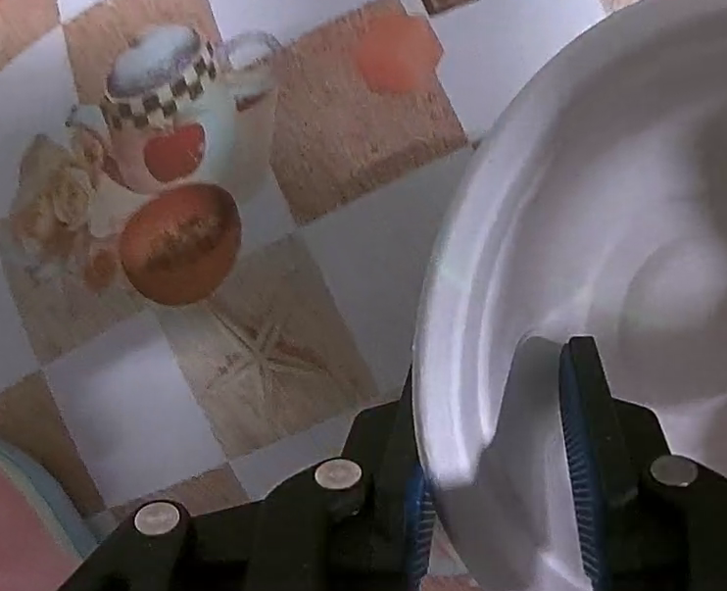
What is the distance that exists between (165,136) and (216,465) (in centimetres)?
12.7

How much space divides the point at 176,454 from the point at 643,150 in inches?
7.97

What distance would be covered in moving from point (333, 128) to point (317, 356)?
0.266 feet

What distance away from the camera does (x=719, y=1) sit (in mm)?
87

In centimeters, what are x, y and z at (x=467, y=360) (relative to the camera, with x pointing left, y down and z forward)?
(-1.7, 1.1, 10.0)

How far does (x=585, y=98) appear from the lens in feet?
0.318

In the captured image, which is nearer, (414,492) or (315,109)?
(414,492)

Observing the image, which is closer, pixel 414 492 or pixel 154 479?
pixel 414 492

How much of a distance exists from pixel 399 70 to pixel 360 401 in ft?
0.392

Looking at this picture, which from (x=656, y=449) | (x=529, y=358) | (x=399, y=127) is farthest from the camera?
(x=399, y=127)

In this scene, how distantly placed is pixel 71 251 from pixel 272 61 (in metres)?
0.115

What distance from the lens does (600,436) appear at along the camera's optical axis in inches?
3.52

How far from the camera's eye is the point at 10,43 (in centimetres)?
23.4

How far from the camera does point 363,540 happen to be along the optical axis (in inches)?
3.18

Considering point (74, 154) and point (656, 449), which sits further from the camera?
point (74, 154)

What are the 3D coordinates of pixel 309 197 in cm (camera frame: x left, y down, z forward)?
(2.0, -3.4, 21.5)

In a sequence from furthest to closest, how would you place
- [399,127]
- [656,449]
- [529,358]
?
1. [399,127]
2. [529,358]
3. [656,449]

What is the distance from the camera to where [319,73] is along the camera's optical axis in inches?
8.31

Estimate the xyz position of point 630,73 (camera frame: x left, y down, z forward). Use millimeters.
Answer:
(-48, -41, 97)

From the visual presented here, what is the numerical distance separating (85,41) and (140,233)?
88 millimetres

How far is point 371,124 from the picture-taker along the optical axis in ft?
0.686

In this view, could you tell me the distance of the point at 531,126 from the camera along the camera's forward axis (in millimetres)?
95

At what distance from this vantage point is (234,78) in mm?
216
